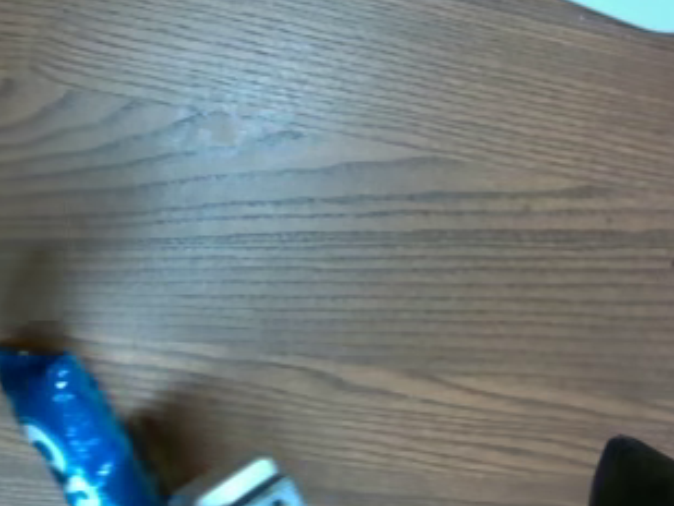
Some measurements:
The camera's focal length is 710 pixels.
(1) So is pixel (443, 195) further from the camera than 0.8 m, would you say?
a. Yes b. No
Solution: b
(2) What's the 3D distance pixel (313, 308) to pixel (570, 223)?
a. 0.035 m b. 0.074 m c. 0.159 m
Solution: c
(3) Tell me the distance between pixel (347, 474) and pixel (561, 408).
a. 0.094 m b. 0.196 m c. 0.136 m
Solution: c
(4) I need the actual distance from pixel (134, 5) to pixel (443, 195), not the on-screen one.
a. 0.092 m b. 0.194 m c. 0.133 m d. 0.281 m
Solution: b
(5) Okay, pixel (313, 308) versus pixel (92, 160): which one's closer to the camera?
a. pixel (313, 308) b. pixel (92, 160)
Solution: b
